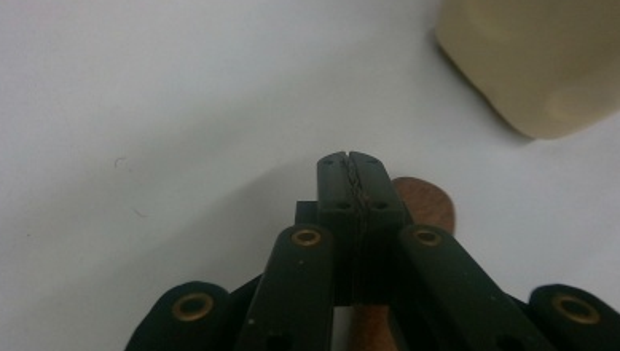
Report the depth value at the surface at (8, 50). 15.0 cm
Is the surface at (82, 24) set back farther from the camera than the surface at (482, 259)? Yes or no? Yes
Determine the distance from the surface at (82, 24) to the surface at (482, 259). 20.0 cm
